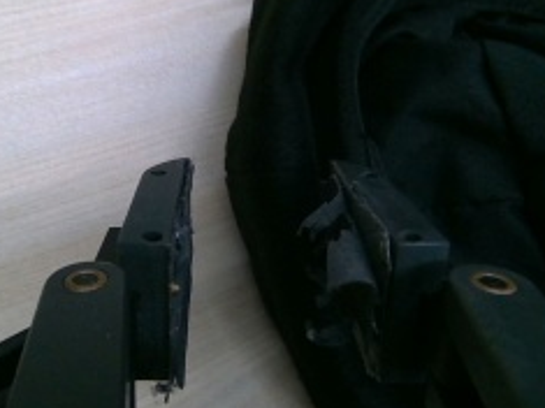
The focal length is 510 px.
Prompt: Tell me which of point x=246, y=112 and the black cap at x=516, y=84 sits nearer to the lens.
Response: point x=246, y=112

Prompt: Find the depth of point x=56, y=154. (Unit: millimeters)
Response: 144

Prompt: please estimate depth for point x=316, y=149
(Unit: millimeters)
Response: 134

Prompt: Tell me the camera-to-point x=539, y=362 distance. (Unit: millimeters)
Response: 61

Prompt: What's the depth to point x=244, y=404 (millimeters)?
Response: 149

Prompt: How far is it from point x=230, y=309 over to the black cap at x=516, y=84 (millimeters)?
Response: 121

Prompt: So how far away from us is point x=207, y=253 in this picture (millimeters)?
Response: 154

